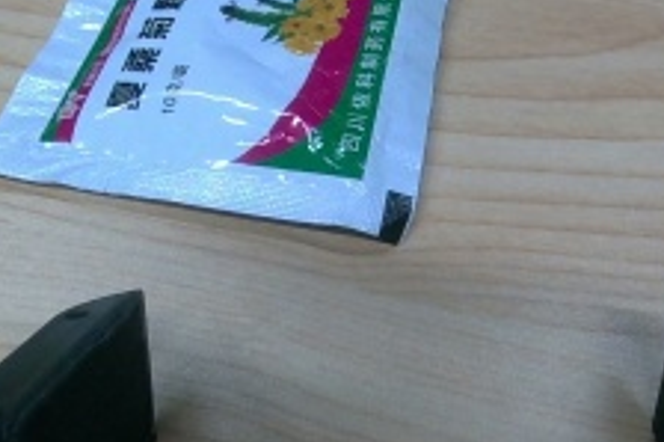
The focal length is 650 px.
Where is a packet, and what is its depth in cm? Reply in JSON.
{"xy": [223, 87], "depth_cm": 12.7}
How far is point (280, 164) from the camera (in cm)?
11.9
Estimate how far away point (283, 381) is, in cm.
10.5
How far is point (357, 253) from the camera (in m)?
0.116
